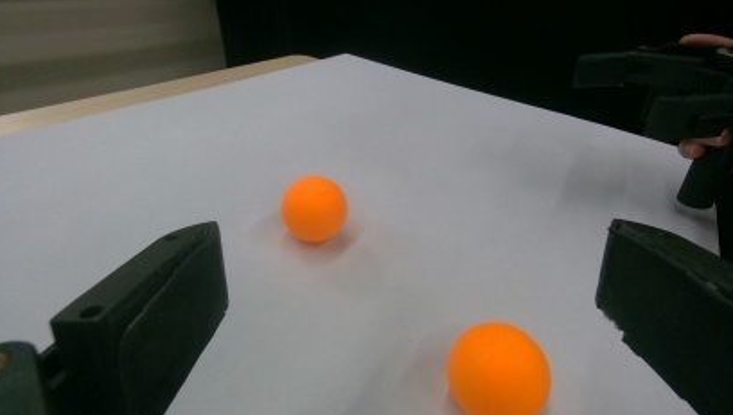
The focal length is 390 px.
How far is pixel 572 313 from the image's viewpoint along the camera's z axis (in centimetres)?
21.6

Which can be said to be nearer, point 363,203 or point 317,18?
point 363,203

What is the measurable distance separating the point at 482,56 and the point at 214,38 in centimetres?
121.0

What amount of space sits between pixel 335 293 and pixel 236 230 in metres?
0.081

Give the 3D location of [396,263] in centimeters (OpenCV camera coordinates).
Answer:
(1.8, 3.4, 23.8)

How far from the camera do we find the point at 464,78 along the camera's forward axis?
3.261ft

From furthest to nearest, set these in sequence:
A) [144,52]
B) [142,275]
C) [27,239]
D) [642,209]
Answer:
1. [144,52]
2. [642,209]
3. [27,239]
4. [142,275]

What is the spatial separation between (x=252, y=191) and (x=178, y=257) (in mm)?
223

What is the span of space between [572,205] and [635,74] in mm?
106

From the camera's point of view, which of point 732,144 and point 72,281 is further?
point 732,144

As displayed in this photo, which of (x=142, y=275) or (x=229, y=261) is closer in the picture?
(x=142, y=275)

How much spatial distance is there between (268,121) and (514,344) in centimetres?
31.7

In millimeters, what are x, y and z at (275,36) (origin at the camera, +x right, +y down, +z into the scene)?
(-317, -597, 1368)

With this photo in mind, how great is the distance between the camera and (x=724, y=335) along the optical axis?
6.0 centimetres

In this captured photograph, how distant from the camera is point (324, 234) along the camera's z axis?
0.754 feet

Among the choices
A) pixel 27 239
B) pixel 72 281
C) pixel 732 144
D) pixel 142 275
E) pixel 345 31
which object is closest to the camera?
pixel 142 275

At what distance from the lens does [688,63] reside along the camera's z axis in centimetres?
26.0

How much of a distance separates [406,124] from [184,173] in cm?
22.4

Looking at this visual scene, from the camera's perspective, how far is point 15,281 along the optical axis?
0.659 ft

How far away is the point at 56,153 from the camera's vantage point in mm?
303

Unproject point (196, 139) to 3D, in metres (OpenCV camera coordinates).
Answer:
(-0.149, -0.060, 0.345)

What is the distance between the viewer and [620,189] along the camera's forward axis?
0.342 metres

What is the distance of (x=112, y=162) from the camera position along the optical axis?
0.302 m
